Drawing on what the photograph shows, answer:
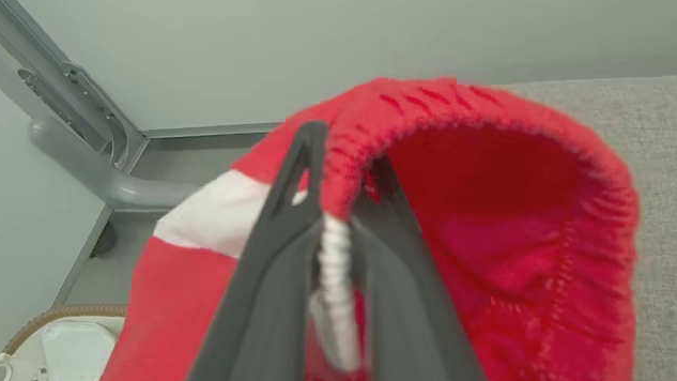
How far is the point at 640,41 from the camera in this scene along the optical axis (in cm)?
51.4

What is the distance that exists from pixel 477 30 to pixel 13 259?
0.59m

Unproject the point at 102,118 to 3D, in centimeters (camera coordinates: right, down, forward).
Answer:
(-34.0, -10.3, 73.0)

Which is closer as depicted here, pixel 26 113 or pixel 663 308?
pixel 663 308

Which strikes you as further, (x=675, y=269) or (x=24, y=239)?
(x=24, y=239)

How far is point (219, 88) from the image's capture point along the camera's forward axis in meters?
0.70

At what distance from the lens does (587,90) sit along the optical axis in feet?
0.92

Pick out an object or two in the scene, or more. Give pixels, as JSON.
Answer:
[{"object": "red ribbed garment", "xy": [522, 257]}]

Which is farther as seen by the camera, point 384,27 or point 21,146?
point 21,146

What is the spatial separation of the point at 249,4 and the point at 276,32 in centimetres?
4.6

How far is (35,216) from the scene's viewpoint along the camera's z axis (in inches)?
25.05

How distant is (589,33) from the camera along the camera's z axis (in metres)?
0.52

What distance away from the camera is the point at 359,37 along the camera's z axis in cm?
58.2

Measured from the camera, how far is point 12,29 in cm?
59.1

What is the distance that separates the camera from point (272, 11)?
573 millimetres

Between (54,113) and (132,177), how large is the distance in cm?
14.1

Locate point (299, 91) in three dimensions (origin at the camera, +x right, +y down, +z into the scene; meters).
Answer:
(-0.050, -0.131, 0.675)

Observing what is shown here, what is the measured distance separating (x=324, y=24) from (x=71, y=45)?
36.5 centimetres
